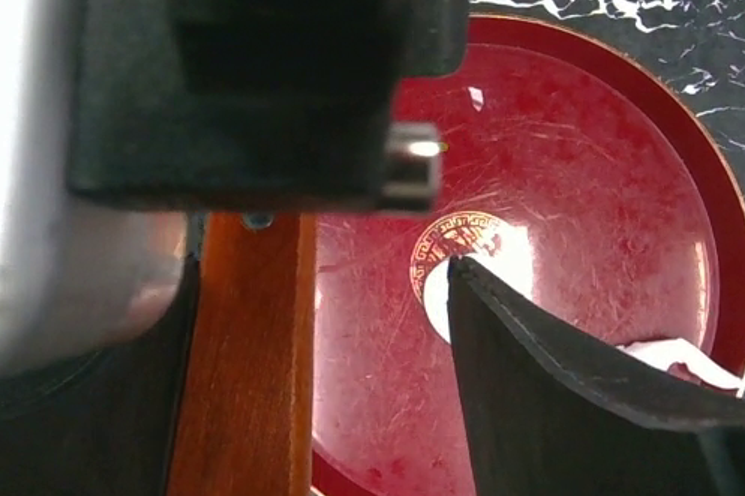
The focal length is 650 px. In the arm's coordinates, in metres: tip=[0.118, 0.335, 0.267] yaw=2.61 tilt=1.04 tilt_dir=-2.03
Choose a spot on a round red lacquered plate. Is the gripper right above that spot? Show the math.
Round red lacquered plate: pixel (592, 201)
Where the gripper would land: (296, 248)
Gap right in the image: about 0.136 m
Gap up in the image: about 0.036 m
Image right, in the arm's axes = (cos(yaw), sin(yaw)) = (cos(2.61), sin(2.61)) = (-0.862, 0.507)
Image up, in the arm's axes = (-sin(yaw), cos(yaw)) = (-0.507, -0.862)
Move = gap right * image right + gap up * image up = 0.136 * (-0.862, 0.507) + 0.036 * (-0.507, -0.862) = (-0.135, 0.038) m
Target = tip + move = (0.118, 0.335) + (-0.135, 0.038) = (-0.017, 0.373) m
Distance to move = sqrt((-0.135)^2 + 0.038^2) = 0.140 m
Lined up (within 0.02 m)? 0.140 >= 0.02, so no
